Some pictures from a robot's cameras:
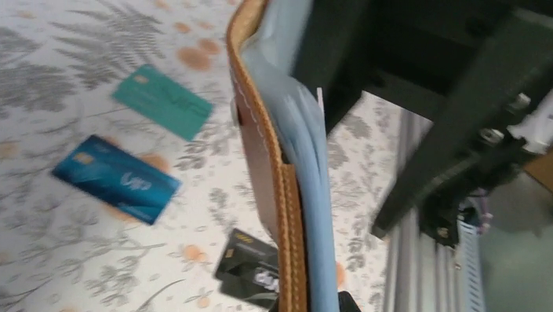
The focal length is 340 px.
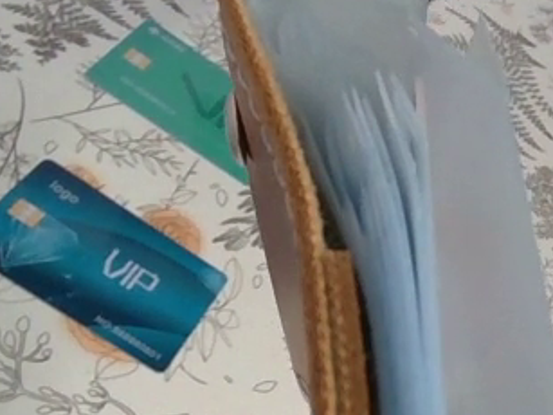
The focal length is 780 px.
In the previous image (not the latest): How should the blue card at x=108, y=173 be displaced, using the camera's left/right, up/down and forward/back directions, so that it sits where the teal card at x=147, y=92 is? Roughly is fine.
0 inches to the right, then 3 inches up, then 3 inches forward.
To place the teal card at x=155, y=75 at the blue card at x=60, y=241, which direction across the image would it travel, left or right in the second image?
Left.
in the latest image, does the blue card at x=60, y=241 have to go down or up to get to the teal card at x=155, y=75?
Up.
